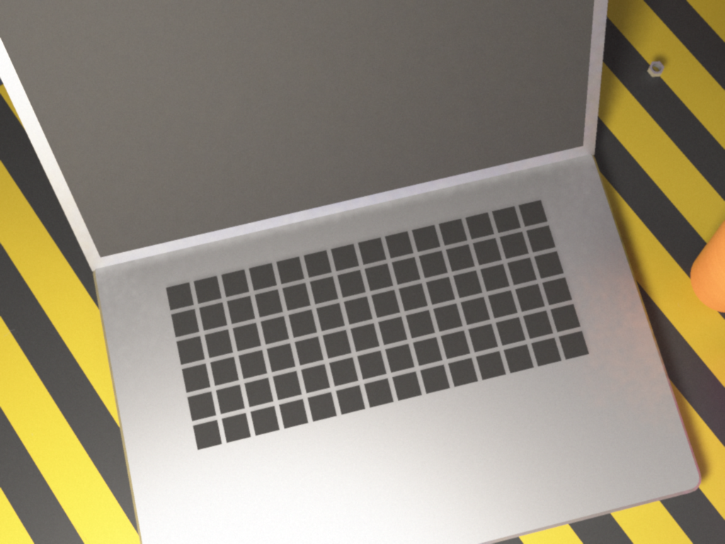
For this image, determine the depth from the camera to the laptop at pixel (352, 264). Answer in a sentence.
The z-distance from the camera to the laptop at pixel (352, 264) is 0.651 metres.

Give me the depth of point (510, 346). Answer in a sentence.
The distance from the camera to point (510, 346) is 0.636 metres.

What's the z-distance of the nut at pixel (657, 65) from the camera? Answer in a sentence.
The nut at pixel (657, 65) lies at roughly 0.703 metres from the camera.

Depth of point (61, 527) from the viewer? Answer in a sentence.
In camera coordinates, point (61, 527) has a depth of 0.617 metres.

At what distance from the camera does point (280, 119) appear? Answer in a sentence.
From the viewpoint of this photo, point (280, 119) is 0.595 metres away.

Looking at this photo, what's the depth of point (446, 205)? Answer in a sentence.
The camera sees point (446, 205) at a depth of 0.663 metres.

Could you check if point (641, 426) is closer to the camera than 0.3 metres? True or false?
false

